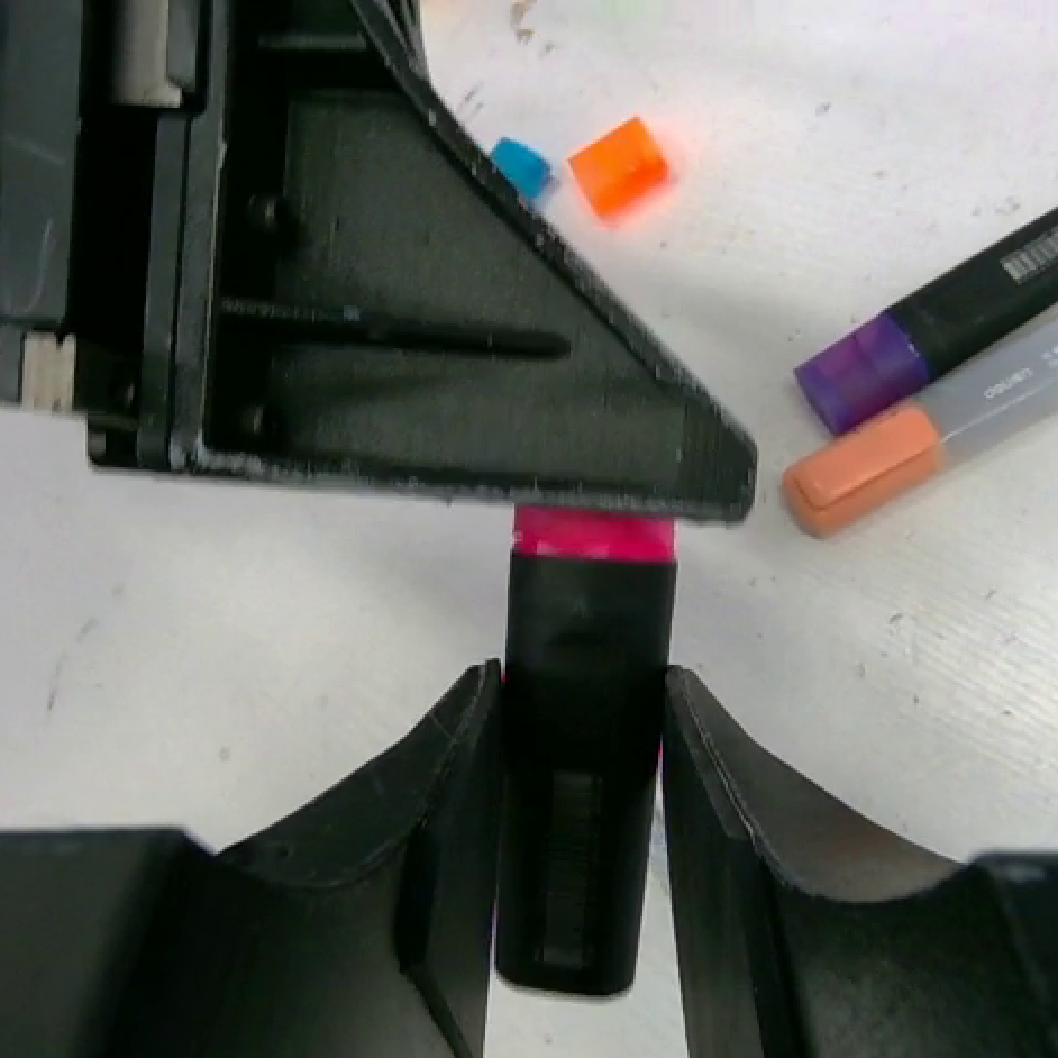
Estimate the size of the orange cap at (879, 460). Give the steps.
Physical size ≈ 4.6 cm
Edge pixels: (794, 509), (935, 429)
Size in the image = sqrt((935 - 794)^2 + (509 - 429)^2) = 162 px
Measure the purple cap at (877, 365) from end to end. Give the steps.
Physical size ≈ 3.4 cm
Edge pixels: (814, 406), (913, 343)
Size in the image = sqrt((913 - 814)^2 + (406 - 343)^2) = 117 px
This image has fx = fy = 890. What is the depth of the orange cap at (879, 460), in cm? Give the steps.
Distance from the camera = focal length * physical size / size in the image = 890 * 4.6 / 162 = 25.3 cm
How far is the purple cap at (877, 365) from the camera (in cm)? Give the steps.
Distance from the camera = focal length * physical size / size in the image = 890 * 3.4 / 117 = 25.9 cm
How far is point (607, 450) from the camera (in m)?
0.125
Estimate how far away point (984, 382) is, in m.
0.254
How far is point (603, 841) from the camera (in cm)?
13.5
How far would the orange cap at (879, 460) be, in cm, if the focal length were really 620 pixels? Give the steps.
Distance from the camera = focal length * physical size / size in the image = 620 * 4.6 / 162 = 17.6 cm
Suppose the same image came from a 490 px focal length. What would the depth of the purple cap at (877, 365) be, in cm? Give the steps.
Distance from the camera = focal length * physical size / size in the image = 490 * 3.4 / 117 = 14.2 cm
